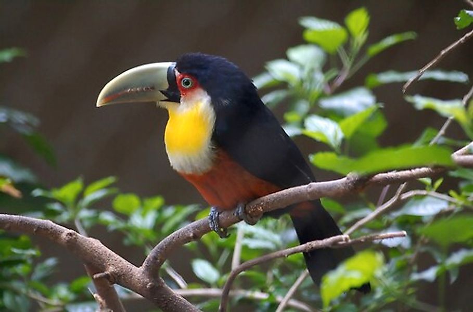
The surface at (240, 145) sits 1.3 meters from the camera.
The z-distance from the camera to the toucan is 1.3 meters.
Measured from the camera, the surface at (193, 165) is 1.3 meters away.
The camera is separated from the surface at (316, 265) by 1.3 meters.
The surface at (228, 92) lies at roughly 1.3 meters from the camera.
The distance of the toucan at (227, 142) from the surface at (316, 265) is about 0.2 meters.
